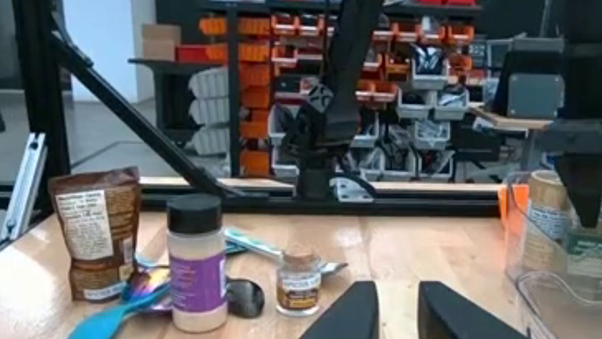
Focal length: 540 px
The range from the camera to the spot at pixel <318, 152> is 0.750 m.
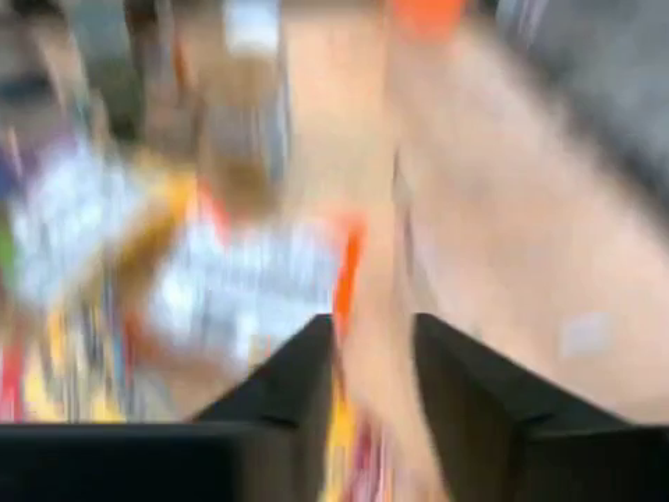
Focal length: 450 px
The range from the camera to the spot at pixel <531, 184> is 0.368 m.
